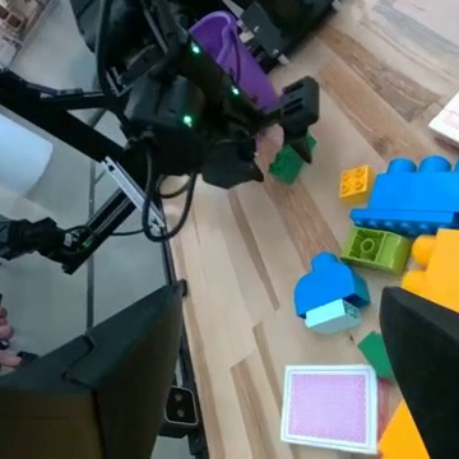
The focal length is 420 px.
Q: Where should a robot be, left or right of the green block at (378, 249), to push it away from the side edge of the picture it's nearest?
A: Right.
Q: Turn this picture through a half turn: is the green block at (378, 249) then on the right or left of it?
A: Left.
